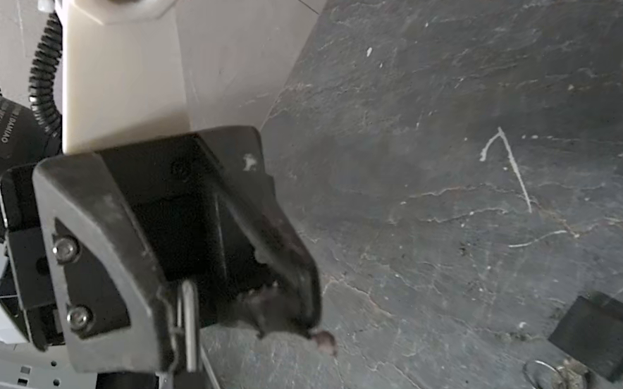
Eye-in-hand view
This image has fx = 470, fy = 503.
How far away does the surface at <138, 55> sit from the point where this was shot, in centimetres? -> It's about 15.5 centimetres away.
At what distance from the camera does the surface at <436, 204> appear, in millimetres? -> I'd say 403 millimetres.
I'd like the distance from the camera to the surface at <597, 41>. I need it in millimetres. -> Approximately 361 millimetres.
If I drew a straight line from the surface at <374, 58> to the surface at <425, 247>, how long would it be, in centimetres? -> Looks like 22.4 centimetres.
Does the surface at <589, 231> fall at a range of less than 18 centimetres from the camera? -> No.
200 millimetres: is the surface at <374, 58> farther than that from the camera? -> Yes.
